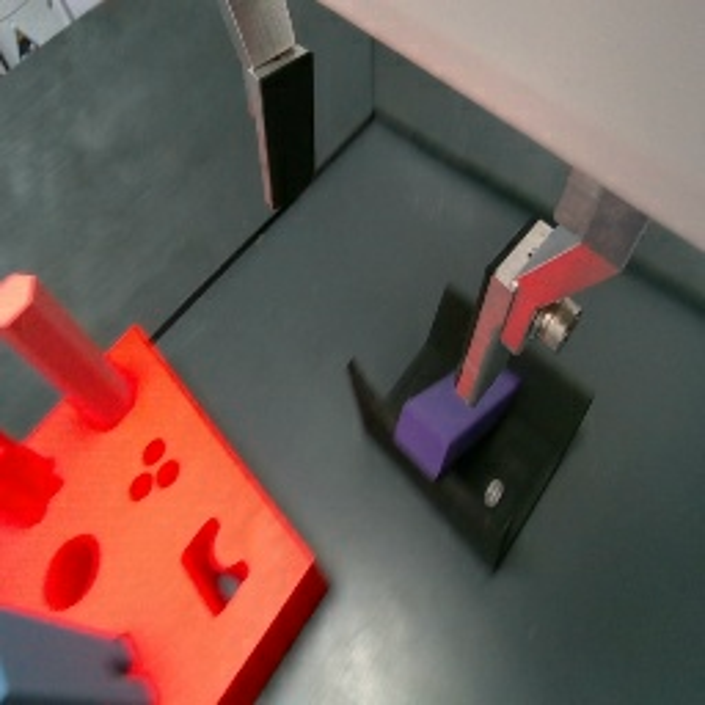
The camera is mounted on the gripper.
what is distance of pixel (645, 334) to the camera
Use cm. 33.0
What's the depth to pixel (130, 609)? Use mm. 267
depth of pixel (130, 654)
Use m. 0.254
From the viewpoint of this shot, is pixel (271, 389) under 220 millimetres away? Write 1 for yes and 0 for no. 0
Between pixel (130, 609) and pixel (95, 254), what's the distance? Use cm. 25.2
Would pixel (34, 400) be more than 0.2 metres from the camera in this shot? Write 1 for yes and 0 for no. 1
